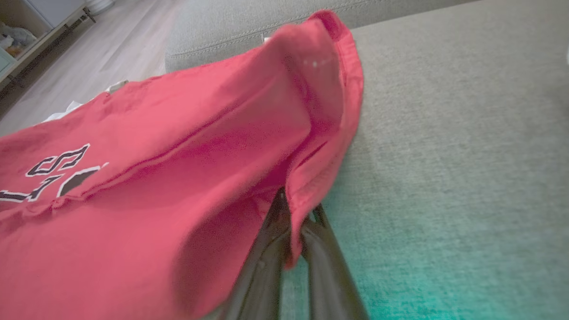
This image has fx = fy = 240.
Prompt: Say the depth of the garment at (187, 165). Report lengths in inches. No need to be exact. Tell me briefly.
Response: In this image, the depth of the garment at (187, 165) is roughly 4 inches.

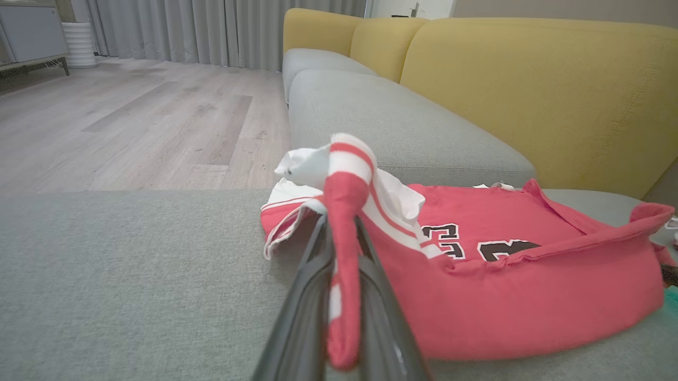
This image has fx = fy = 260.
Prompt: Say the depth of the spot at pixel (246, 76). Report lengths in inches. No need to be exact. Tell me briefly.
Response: In this image, the depth of the spot at pixel (246, 76) is roughly 104 inches.

